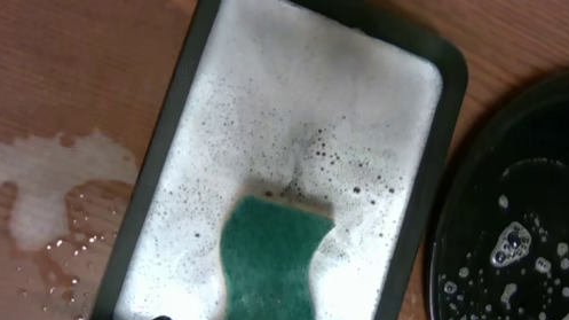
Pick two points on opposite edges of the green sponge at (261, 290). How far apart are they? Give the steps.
Physical size ≈ 5.8 cm
Edges: (227, 285), (311, 299)
Size in the image = sqrt((311 - 227)^2 + (299 - 285)^2) = 85 px
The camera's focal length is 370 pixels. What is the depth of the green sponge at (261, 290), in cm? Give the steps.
Depth = focal length * physical size / size in the image = 370 * 5.8 / 85 = 25.2 cm
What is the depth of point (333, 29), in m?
0.277
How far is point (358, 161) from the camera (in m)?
0.284
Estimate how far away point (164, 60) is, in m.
0.260
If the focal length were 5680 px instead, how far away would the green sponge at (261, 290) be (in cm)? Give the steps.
Depth = focal length * physical size / size in the image = 5680 * 5.8 / 85 = 387.6 cm
